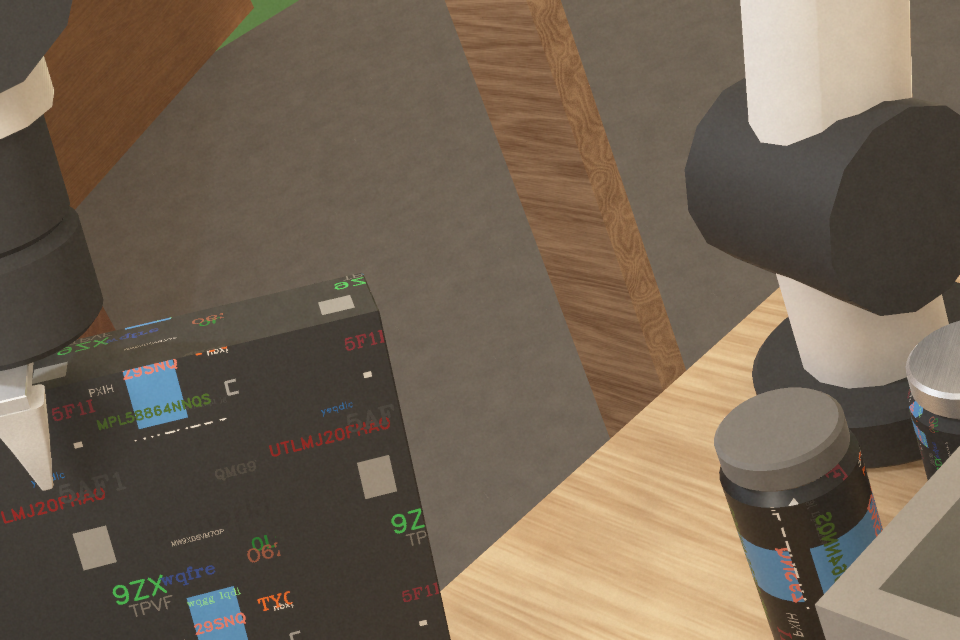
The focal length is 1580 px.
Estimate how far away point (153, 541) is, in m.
0.66
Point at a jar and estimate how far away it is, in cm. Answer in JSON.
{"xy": [795, 500], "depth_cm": 65.9}
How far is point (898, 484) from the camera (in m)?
0.83
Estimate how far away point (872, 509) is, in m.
0.68
